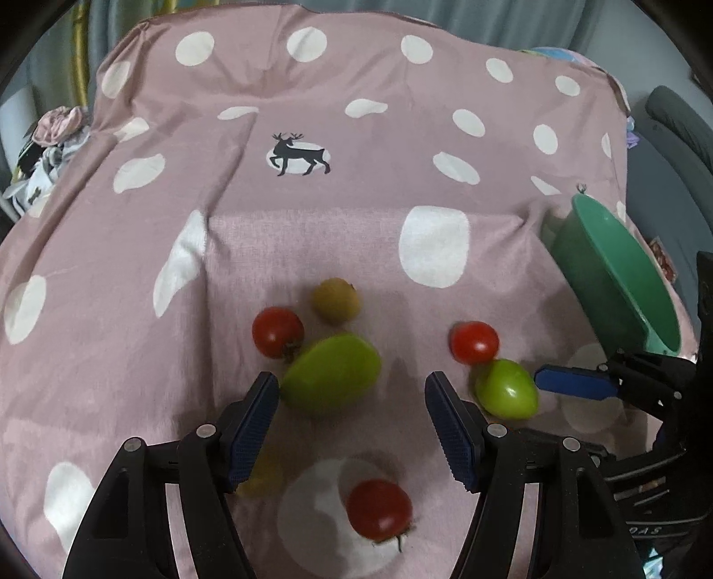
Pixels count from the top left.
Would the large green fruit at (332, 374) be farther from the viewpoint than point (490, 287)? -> No
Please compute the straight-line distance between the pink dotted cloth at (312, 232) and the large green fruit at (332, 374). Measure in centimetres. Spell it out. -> Ten centimetres
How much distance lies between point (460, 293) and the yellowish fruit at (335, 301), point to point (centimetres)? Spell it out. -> Ten centimetres
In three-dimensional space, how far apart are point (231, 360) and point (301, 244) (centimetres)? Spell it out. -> Eight centimetres
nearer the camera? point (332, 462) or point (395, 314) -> Point (332, 462)
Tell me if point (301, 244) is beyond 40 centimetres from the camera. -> No
